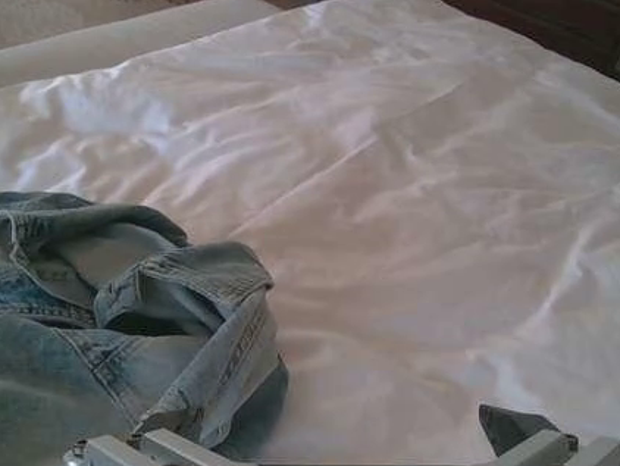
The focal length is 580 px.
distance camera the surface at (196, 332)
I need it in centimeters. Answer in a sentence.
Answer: The camera is separated from the surface at (196, 332) by 46.7 cm.
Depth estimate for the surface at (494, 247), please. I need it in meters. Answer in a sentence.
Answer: In camera coordinates, the surface at (494, 247) has a depth of 0.834 m.
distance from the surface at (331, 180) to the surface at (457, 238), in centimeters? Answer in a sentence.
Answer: Measured in 3D, the distance from the surface at (331, 180) to the surface at (457, 238) is 20.5 cm.
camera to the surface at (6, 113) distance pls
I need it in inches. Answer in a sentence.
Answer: From the viewpoint of this photo, the surface at (6, 113) is 32.5 in away.
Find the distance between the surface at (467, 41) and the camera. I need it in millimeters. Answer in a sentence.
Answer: The surface at (467, 41) sits 1435 mm from the camera.
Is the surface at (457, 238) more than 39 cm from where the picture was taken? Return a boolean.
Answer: true
